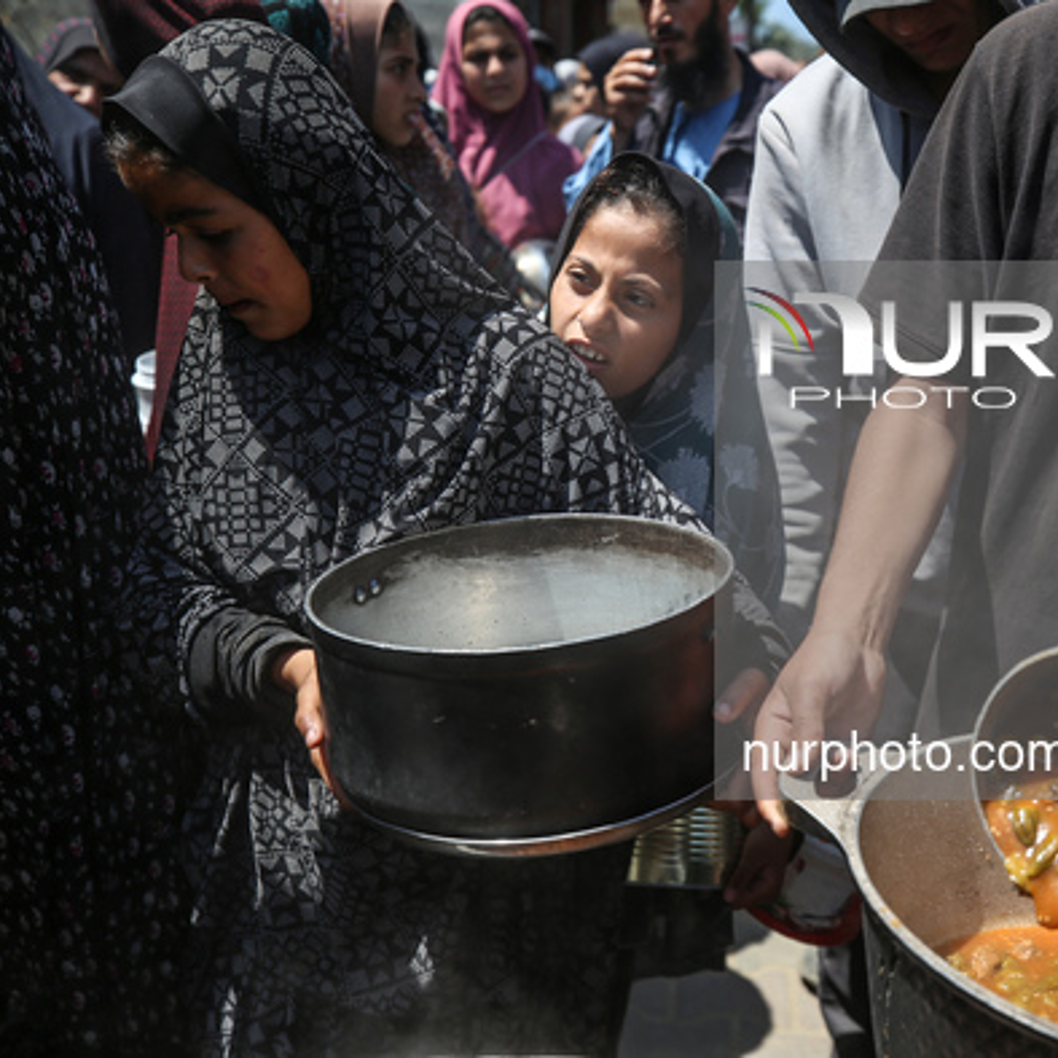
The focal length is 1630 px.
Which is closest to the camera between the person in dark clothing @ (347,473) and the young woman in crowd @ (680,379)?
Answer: person in dark clothing
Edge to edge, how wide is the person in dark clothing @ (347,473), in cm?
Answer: 40.1
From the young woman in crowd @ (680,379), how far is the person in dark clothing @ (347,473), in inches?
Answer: 15.2
